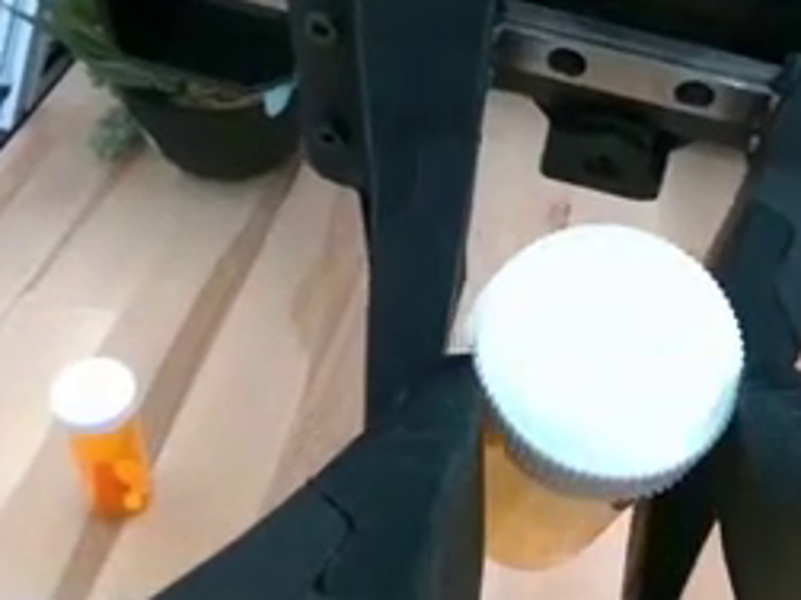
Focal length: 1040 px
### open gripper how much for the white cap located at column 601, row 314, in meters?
0.025 meters.

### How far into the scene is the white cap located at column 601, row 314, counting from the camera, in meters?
0.101 meters.

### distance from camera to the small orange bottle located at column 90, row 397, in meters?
0.330 meters.

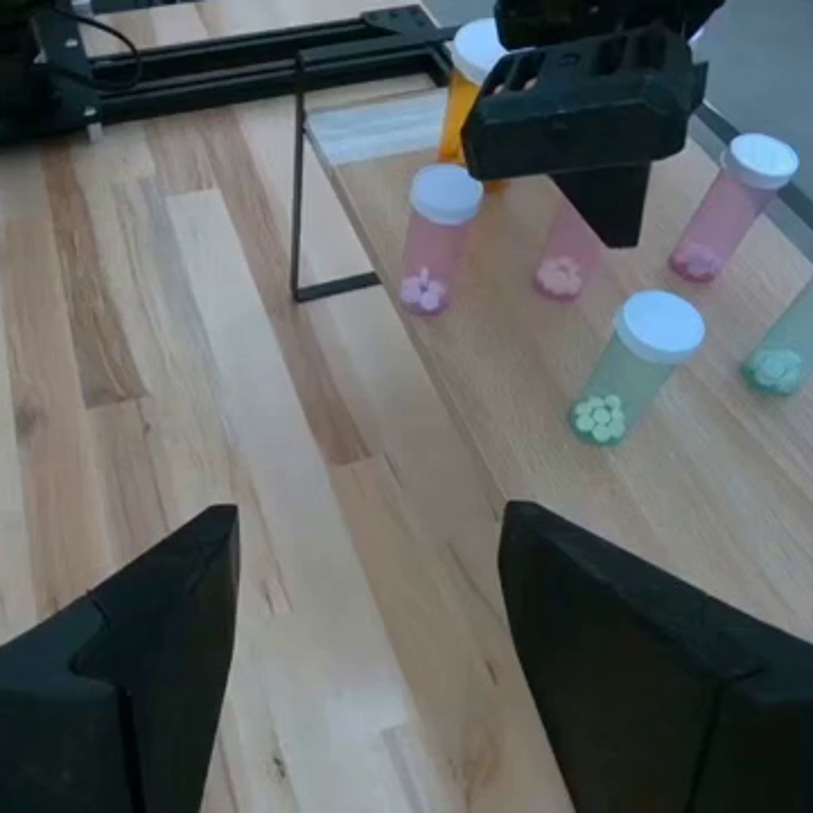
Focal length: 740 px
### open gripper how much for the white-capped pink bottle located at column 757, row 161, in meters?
0.023 meters.

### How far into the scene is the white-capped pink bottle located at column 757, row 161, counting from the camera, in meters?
0.287 meters.

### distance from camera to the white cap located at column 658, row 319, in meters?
0.239 meters.

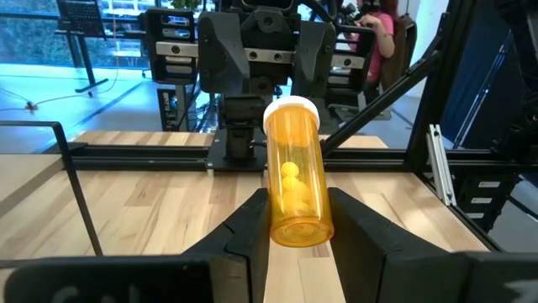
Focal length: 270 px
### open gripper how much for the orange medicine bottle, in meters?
0.021 meters.

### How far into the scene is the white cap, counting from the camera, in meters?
0.120 meters.

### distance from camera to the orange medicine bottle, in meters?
0.088 meters.

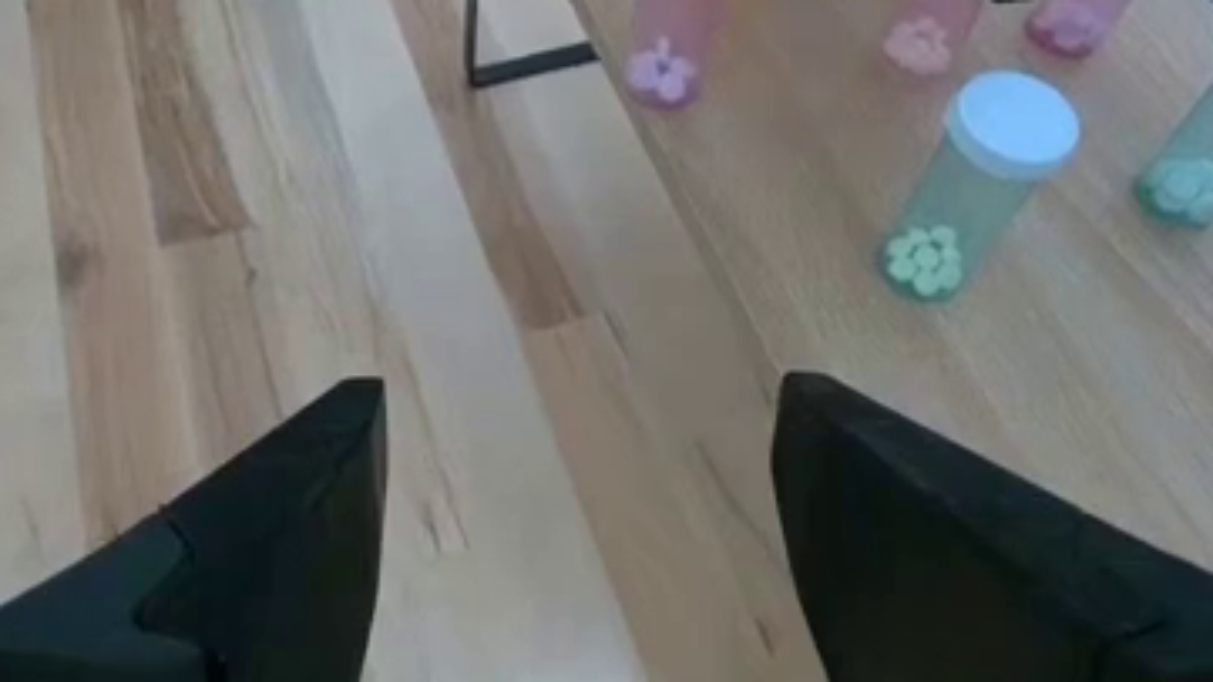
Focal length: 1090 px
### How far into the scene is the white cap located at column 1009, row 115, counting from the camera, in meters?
0.239 meters.

